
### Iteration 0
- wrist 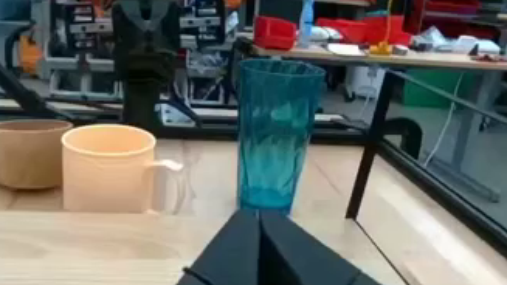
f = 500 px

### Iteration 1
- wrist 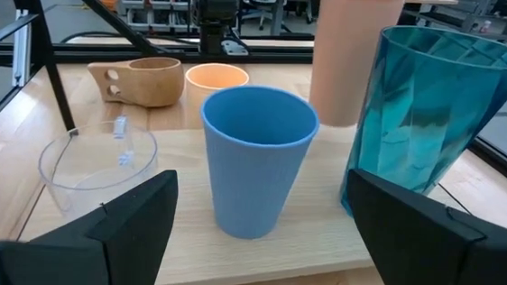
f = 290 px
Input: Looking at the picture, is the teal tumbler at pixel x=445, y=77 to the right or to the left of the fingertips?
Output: Right
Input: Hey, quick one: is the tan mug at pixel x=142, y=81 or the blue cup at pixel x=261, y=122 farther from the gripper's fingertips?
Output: The tan mug
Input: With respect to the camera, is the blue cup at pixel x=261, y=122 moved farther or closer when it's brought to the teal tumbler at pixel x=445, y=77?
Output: Closer
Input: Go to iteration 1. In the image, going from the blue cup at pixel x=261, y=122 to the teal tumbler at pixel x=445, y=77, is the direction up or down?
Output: Up
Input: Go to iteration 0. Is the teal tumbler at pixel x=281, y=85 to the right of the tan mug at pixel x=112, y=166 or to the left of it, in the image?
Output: Right
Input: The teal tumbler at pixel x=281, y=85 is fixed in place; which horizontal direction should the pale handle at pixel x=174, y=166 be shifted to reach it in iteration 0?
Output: Right
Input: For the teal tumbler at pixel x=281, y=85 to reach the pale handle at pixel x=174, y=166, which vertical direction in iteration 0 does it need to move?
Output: Down
